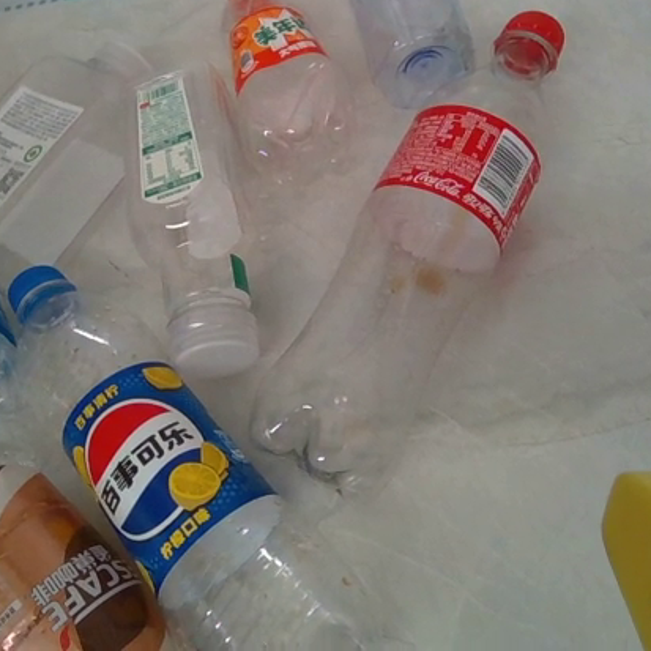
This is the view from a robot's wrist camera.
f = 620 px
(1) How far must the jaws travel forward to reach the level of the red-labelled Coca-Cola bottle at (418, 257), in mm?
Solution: 150 millimetres
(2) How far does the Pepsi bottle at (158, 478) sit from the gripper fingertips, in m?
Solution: 0.143 metres
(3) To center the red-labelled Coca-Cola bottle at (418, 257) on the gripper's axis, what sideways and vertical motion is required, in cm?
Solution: Right by 5.0 centimetres / down by 2.7 centimetres
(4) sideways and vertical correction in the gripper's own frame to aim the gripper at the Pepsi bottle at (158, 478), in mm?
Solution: Left by 47 millimetres / down by 92 millimetres
